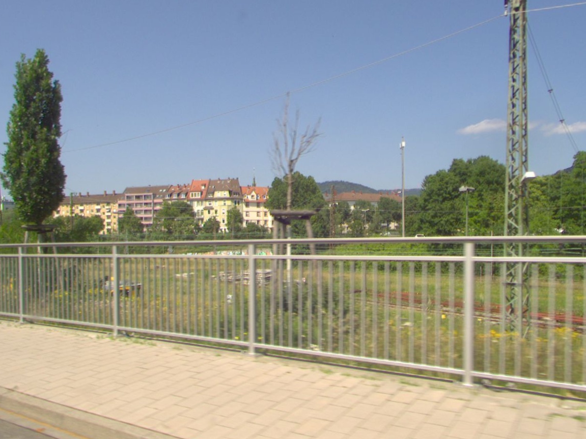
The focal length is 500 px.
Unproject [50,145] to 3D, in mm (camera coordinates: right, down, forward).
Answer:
(-5545, -1621, 11434)

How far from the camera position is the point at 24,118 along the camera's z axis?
11.4 metres

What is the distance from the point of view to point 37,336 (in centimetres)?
708

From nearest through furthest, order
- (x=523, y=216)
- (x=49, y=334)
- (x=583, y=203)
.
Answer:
1. (x=49, y=334)
2. (x=523, y=216)
3. (x=583, y=203)

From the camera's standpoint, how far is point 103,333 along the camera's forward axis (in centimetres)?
728

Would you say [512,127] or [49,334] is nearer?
[49,334]

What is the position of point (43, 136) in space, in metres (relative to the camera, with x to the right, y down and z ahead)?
(-5.72, -1.82, 11.43)

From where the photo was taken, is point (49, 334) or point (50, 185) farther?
point (50, 185)

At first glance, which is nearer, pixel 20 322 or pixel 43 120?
pixel 20 322

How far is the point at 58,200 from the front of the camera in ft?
38.5

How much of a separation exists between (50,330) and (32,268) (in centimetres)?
120

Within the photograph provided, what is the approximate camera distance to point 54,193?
11.5 metres

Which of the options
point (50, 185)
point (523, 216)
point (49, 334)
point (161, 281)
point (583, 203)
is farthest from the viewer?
point (583, 203)

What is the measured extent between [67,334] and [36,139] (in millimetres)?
6222

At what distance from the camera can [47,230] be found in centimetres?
1166

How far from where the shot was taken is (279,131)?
25.6ft

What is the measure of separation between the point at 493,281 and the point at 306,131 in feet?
13.7

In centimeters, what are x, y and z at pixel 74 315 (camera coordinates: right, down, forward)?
(-404, 170, 910)

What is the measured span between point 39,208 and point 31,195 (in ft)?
1.13

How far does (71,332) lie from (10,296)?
3.35 metres

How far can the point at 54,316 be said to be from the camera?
802cm

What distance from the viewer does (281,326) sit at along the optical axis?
22.0 feet

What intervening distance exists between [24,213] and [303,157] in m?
7.21
